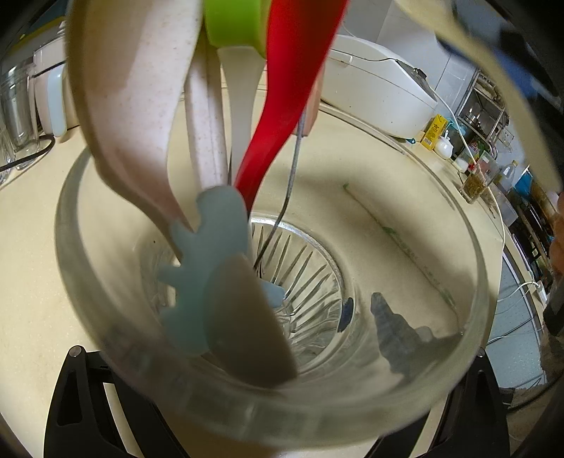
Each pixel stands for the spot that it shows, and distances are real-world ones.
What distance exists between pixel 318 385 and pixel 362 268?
99 millimetres

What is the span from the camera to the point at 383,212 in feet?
0.732

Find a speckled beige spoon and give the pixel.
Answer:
(134, 105)

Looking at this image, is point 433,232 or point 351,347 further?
point 433,232

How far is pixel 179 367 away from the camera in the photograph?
0.090 m

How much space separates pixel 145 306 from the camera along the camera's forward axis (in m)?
0.107

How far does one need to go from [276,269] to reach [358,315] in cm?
6.7

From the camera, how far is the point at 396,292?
6.19 inches

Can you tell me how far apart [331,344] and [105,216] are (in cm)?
19.5

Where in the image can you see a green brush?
(229,25)

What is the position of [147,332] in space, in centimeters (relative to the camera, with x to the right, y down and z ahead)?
(-7.2, 5.2, 9.7)

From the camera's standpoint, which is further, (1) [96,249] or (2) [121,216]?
(2) [121,216]

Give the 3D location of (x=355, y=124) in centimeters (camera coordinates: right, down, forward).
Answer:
(18.0, -25.8, 41.9)

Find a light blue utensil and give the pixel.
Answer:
(211, 254)

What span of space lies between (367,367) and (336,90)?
1.722ft

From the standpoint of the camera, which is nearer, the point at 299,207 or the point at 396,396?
the point at 396,396

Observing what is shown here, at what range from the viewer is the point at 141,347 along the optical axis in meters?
0.090

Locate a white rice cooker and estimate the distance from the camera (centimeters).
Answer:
(377, 88), 32.3 centimeters

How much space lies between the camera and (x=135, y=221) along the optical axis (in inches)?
5.62

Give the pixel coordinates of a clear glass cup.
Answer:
[105, 317]

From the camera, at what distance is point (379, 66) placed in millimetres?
289

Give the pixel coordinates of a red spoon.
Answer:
(282, 105)

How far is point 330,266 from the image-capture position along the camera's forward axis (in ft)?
0.522
